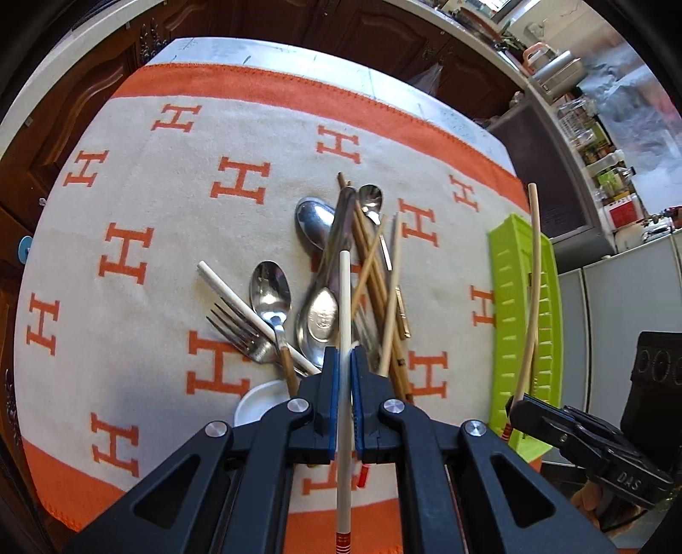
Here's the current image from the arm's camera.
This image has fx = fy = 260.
Checking the spot at pixel <308, 304> against the spot at pixel <518, 157>, the farther from the camera turns out to be the spot at pixel <518, 157>.
From the viewpoint of this photo, the spot at pixel <488, 454> is 54 mm away.
The distance from the camera to the spot at pixel <324, 414> is 79 mm.
